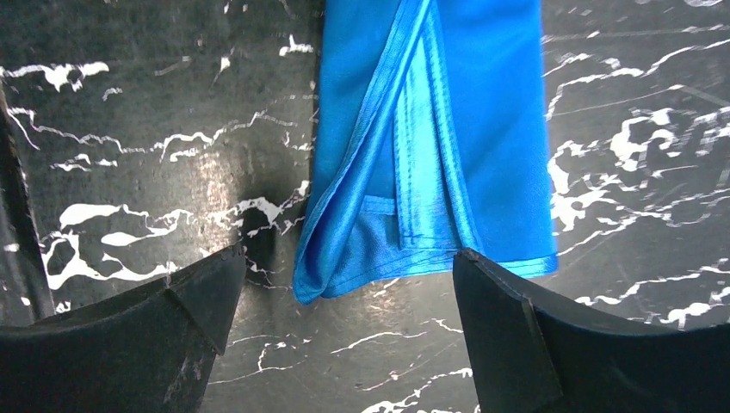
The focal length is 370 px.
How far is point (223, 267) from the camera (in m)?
0.13
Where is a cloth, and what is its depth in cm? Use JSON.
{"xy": [432, 178], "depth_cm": 19.5}
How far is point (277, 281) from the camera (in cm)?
19.5
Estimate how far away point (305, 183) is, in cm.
19.2
